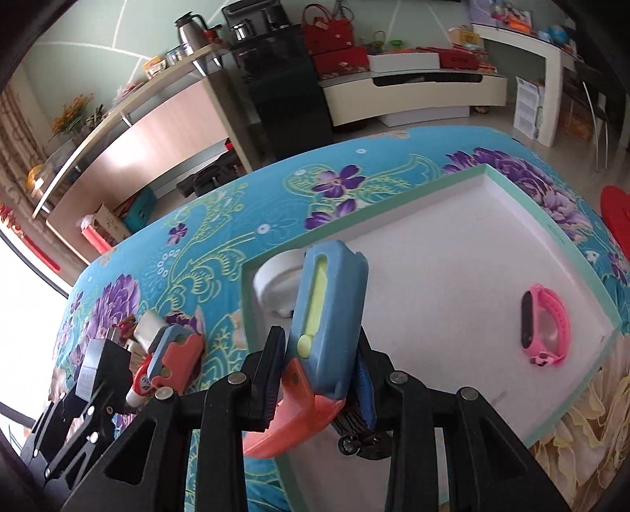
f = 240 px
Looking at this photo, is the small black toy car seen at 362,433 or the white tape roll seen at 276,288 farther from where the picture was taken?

white tape roll

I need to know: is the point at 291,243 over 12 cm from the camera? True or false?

true

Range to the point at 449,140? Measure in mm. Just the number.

284

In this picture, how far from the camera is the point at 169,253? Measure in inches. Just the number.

12.1

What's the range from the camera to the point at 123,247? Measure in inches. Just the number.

15.3

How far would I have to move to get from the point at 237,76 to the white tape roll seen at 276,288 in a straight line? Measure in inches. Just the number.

55.7

